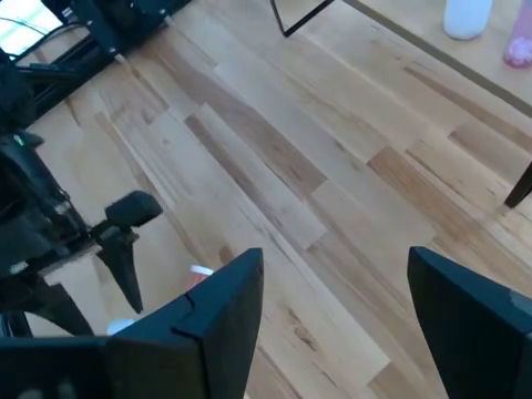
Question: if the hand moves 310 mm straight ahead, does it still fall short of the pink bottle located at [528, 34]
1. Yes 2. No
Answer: 2

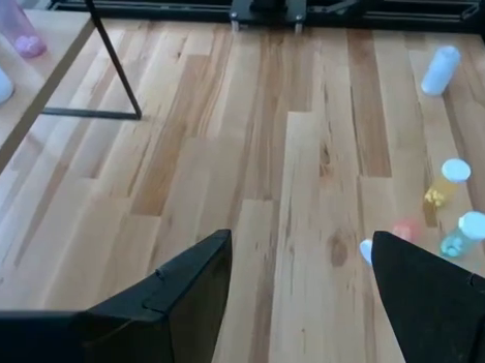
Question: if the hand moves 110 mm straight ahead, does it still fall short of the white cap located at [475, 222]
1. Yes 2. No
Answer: 1

